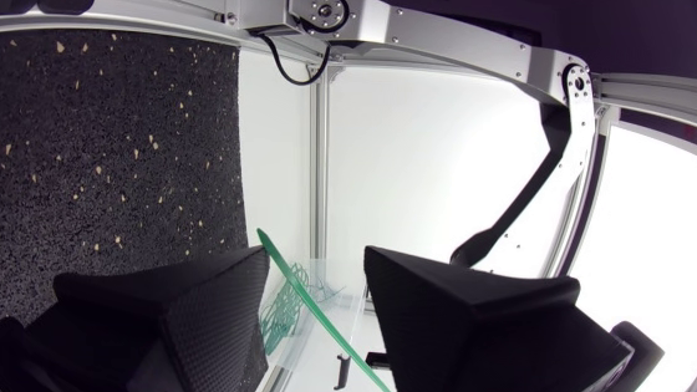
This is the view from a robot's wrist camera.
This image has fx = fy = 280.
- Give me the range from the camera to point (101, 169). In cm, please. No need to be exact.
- 14 centimetres.
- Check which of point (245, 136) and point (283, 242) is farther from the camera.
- Point (283, 242).
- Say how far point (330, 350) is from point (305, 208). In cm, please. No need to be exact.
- 37 centimetres.
